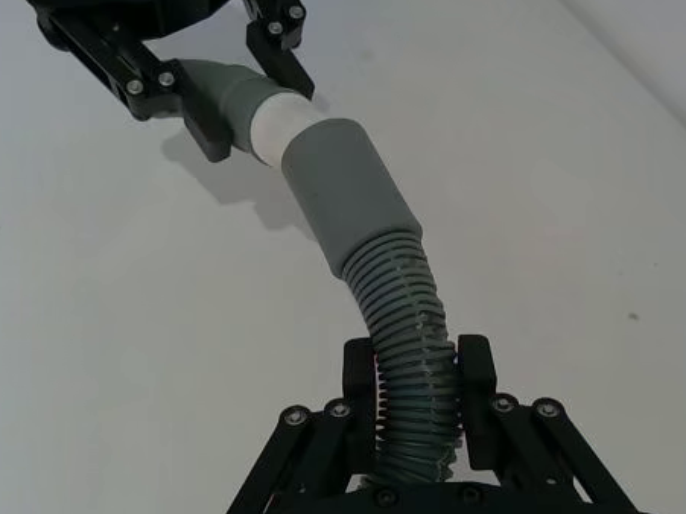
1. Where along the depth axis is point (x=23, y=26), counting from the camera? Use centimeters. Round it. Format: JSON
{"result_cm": 42}
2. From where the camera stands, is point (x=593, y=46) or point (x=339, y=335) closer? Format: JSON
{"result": "point (x=339, y=335)"}
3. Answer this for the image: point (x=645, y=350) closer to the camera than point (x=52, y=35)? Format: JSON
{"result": false}
